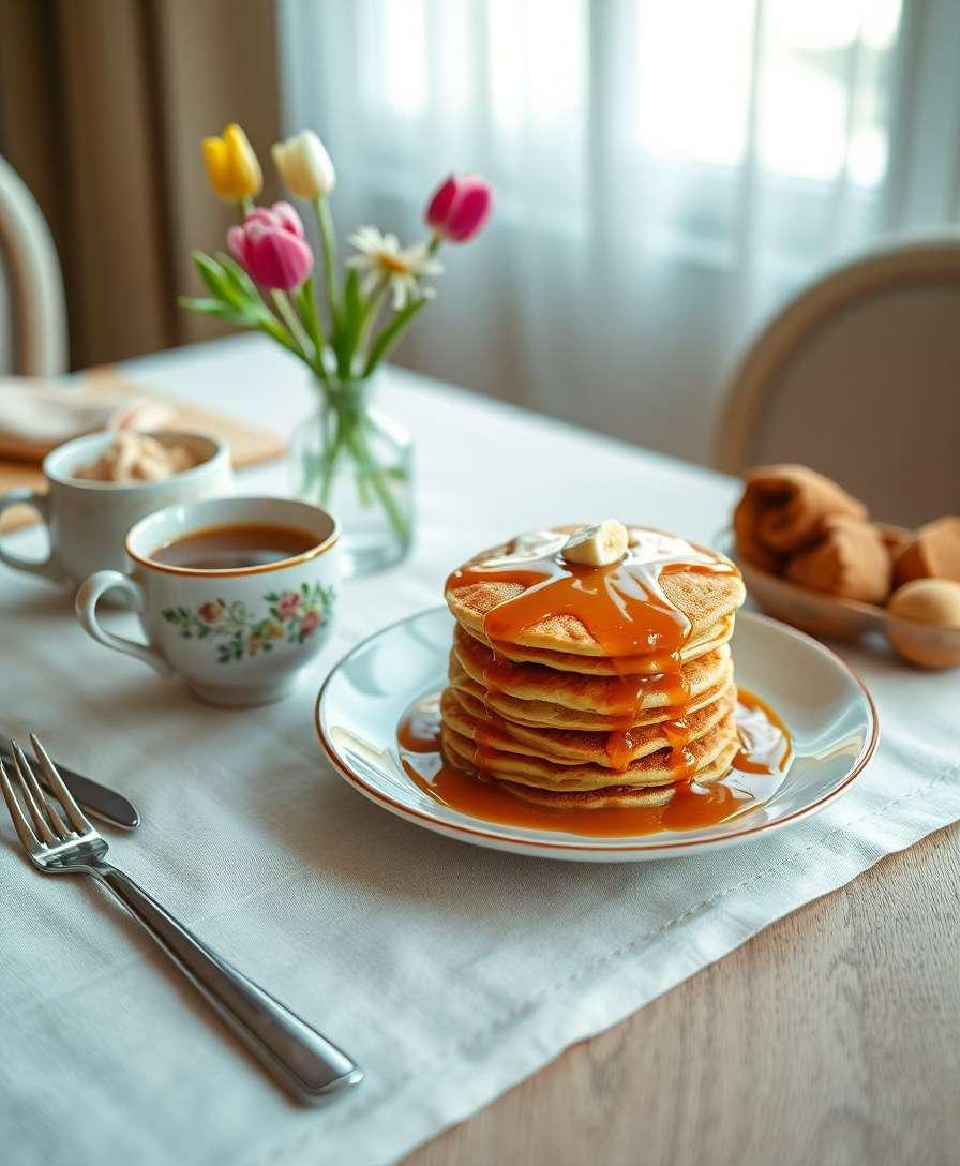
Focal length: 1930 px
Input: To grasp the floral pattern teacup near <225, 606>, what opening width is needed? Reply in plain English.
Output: Side to side, the width of the floral pattern teacup near <225, 606> is about 11.1 centimeters.
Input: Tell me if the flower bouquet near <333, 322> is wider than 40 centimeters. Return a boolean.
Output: False
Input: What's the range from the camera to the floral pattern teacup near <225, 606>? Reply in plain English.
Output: The floral pattern teacup near <225, 606> lies at roughly 81.5 centimeters from the camera.
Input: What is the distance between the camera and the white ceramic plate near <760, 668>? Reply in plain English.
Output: Looking through the camera, the white ceramic plate near <760, 668> is about 84.1 centimeters away.
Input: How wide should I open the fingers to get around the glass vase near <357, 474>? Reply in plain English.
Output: A grasp on the glass vase near <357, 474> requires a jaw opening of about 6.2 centimeters.
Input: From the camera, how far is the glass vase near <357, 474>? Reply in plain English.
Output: The glass vase near <357, 474> appears at a camera distance of 98.3 centimeters.
